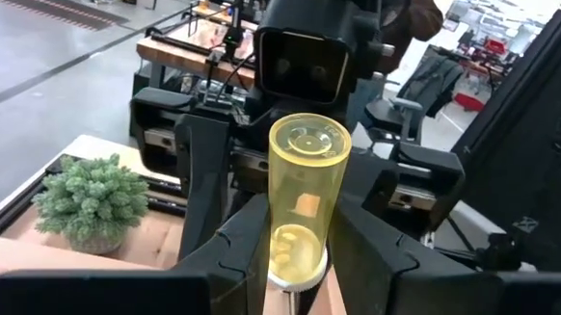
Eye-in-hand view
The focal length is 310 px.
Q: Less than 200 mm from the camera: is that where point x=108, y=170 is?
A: no
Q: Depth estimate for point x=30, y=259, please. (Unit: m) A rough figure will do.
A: 0.30 m
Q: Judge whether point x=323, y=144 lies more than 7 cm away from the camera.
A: yes
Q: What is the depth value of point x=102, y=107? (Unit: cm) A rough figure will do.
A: 234 cm
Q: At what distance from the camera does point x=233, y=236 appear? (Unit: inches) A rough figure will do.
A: 3 in
